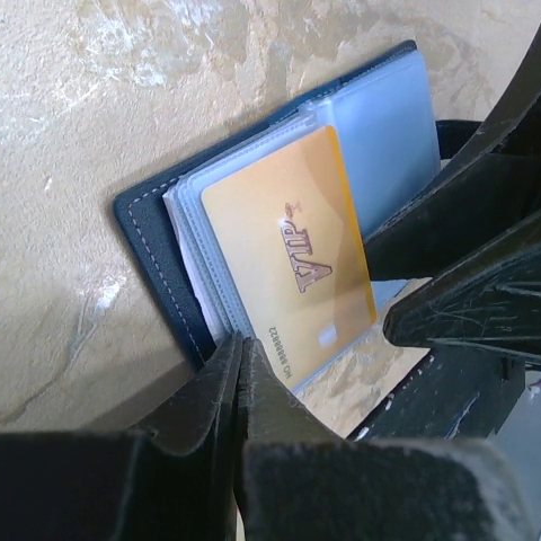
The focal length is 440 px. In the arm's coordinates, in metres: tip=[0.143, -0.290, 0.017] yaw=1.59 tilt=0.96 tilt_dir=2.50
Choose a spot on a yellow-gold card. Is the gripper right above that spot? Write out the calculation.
Yellow-gold card: at (283, 219)
Going straight down, the gripper lands at: (229, 342)
Error right in the picture ~ 0.012 m
Error up in the picture ~ 0.043 m
Picture right, in the arm's axes = (cos(yaw), sin(yaw)) = (cos(1.59), sin(1.59)) = (-0.019, 1.000)
Picture up, in the arm's axes = (-sin(yaw), cos(yaw)) = (-1.000, -0.019)
Move = error right * picture right + error up * picture up = 0.012 * (-0.019, 1.000) + 0.043 * (-1.000, -0.019) = (-0.043, 0.011) m
New position = tip + move = (0.143, -0.290) + (-0.043, 0.011) = (0.100, -0.279) m
Length of the move = sqrt((-0.043)**2 + 0.011**2) = 0.044 m
Lined up (within 0.02 m)? 0.044 >= 0.02, so no
